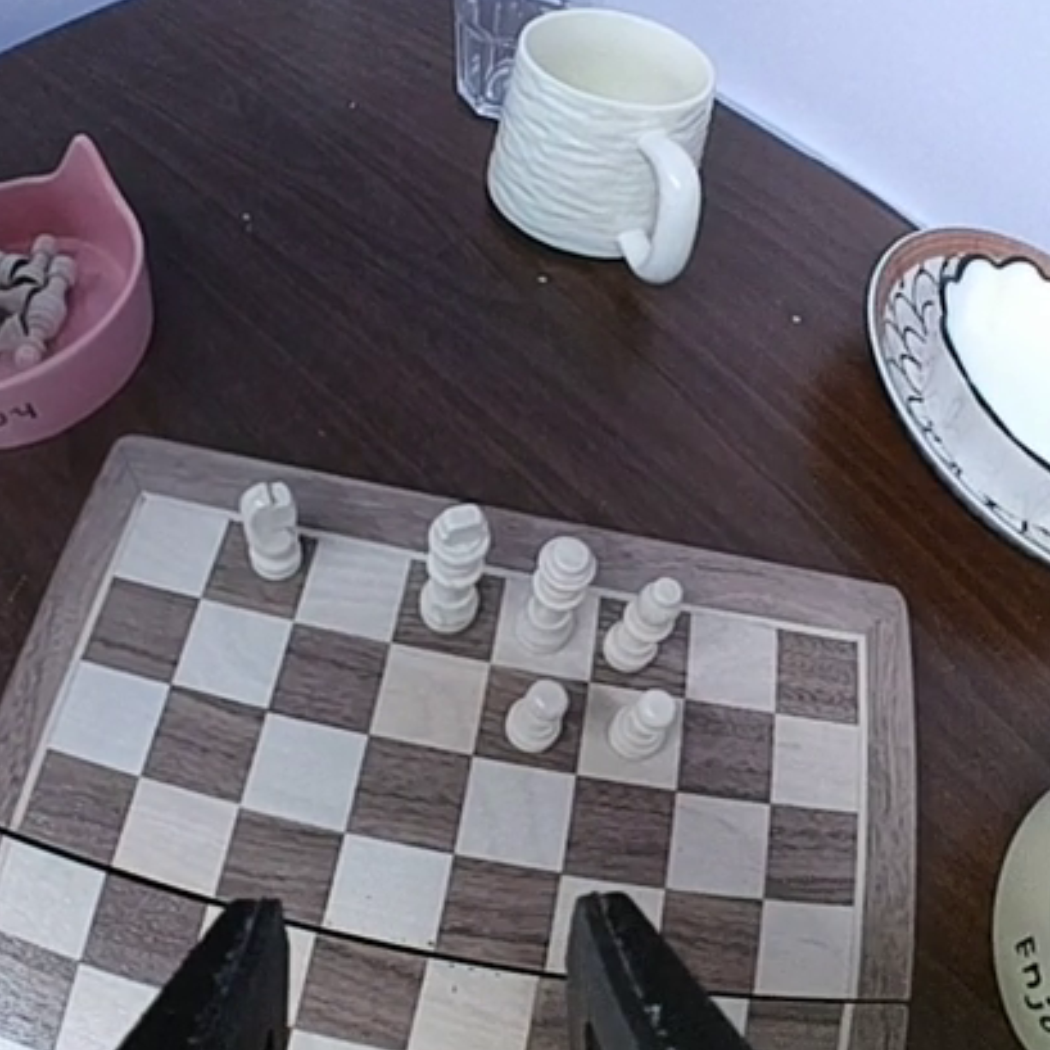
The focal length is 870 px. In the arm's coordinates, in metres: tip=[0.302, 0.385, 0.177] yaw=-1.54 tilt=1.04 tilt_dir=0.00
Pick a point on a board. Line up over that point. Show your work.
Board: at (47, 953)
Spot straight below the gripper: (411, 984)
Error right in the picture ~ -0.101 m
Error up in the picture ~ 0.002 m
Picture right, in the arm's axes = (cos(yaw), sin(yaw)) = (cos(-1.54), sin(-1.54)) = (0.031, -1.000)
Picture up, in the arm's axes = (-sin(yaw), cos(yaw)) = (1.000, 0.031)
Move = error right * picture right + error up * picture up = -0.101 * (0.031, -1.000) + 0.002 * (1.000, 0.031) = (-0.001, 0.101) m
Target = tip + move = (0.302, 0.385) + (-0.001, 0.101) = (0.301, 0.486) m
Length of the move = sqrt((-0.001)**2 + 0.101**2) = 0.101 m
Lined up before the move (within 0.02 m)? 0.101 >= 0.02, so no
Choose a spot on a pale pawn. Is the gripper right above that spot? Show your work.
Pale pawn: at (635, 640)
Spot straight below the gripper: (411, 984)
Error right in the picture ~ 0.067 m
Error up in the picture ~ 0.095 m
Picture right, in the arm's axes = (cos(yaw), sin(yaw)) = (cos(-1.54), sin(-1.54)) = (0.031, -1.000)
Picture up, in the arm's axes = (-sin(yaw), cos(yaw)) = (1.000, 0.031)
Move = error right * picture right + error up * picture up = 0.067 * (0.031, -1.000) + 0.095 * (1.000, 0.031) = (0.097, -0.064) m
Target = tip + move = (0.302, 0.385) + (0.097, -0.064) = (0.399, 0.321) m
Length of the move = sqrt(0.097**2 + (-0.064)**2) = 0.116 m
Lined up (within 0.02 m)? 0.116 >= 0.02, so no
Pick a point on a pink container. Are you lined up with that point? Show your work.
Pink container: at (1, 404)
Spot straight below the gripper: (411, 984)
Error right in the picture ~ -0.150 m
Error up in the picture ~ 0.187 m
Picture right, in the arm's axes = (cos(yaw), sin(yaw)) = (cos(-1.54), sin(-1.54)) = (0.031, -1.000)
Picture up, in the arm's axes = (-sin(yaw), cos(yaw)) = (1.000, 0.031)
Move = error right * picture right + error up * picture up = -0.150 * (0.031, -1.000) + 0.187 * (1.000, 0.031) = (0.182, 0.156) m
Target = tip + move = (0.302, 0.385) + (0.182, 0.156) = (0.484, 0.541) m
Length of the move = sqrt(0.182**2 + 0.156**2) = 0.240 m
Lined up (within 0.02 m)? 0.240 >= 0.02, so no
